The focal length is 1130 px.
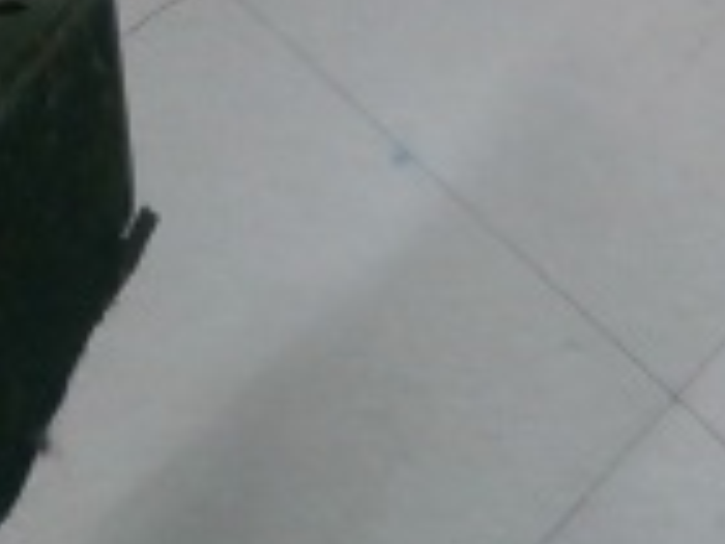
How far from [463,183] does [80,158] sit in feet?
0.234

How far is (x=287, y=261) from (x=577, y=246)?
0.131 feet

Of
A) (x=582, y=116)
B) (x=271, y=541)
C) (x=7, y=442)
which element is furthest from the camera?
(x=582, y=116)

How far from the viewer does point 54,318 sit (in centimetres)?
9.5

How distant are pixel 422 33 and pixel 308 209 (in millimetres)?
34

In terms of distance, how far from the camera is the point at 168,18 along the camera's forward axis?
167mm

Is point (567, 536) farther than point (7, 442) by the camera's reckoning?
Yes

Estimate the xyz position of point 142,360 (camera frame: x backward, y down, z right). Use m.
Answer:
(-0.147, 0.011, -0.028)

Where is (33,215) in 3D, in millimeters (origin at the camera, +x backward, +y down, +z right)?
(-90, -5, -26)

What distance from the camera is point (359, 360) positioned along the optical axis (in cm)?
14.8

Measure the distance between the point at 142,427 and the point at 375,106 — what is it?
5.5 centimetres

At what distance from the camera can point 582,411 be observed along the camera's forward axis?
14.6 centimetres

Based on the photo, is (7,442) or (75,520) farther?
(75,520)

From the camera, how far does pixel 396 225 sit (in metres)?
0.155

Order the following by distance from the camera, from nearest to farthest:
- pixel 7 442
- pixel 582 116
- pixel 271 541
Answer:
pixel 7 442, pixel 271 541, pixel 582 116

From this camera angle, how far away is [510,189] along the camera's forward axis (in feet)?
0.518

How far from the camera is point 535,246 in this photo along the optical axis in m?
0.155

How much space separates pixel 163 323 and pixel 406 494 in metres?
0.038

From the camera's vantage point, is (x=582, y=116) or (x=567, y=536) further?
(x=582, y=116)

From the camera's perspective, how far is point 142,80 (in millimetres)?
163

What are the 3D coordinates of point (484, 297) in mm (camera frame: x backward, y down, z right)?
(-152, 3, 17)

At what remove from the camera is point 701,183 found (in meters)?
0.159

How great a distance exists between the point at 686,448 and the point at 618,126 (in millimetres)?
48
